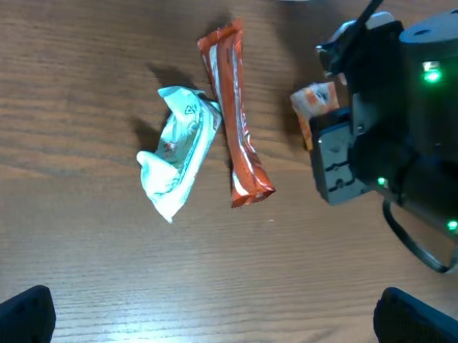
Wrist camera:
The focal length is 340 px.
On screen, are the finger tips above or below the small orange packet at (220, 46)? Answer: Below
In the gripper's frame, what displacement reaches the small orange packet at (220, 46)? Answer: Right: 0.8 cm, up: 5.2 cm and forward: 27.2 cm
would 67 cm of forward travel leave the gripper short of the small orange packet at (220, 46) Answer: No
